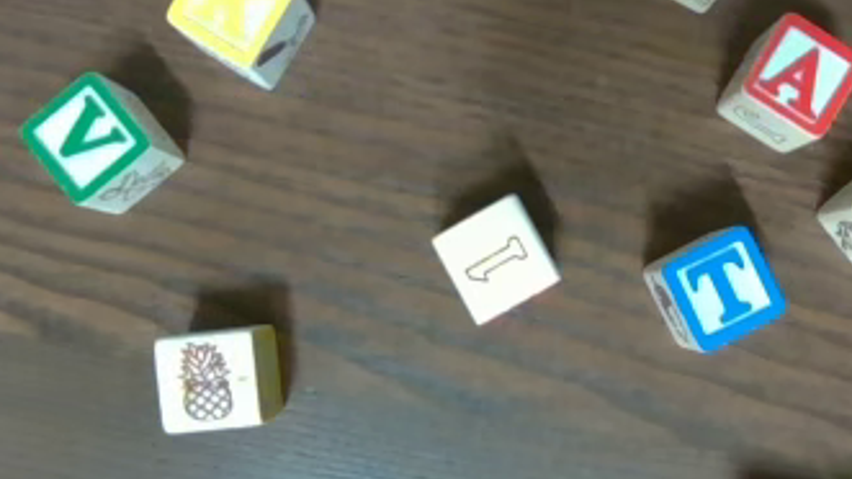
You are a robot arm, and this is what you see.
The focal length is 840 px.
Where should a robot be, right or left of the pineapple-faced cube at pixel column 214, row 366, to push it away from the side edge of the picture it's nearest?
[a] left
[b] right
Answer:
[a] left
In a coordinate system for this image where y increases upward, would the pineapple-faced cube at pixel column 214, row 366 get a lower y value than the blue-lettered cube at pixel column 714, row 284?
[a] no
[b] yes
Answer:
[b] yes
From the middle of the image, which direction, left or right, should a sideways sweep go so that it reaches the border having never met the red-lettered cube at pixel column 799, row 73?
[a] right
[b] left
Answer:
[b] left
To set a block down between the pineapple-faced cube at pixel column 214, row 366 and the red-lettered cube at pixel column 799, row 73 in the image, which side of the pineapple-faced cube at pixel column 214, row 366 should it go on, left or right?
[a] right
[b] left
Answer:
[a] right
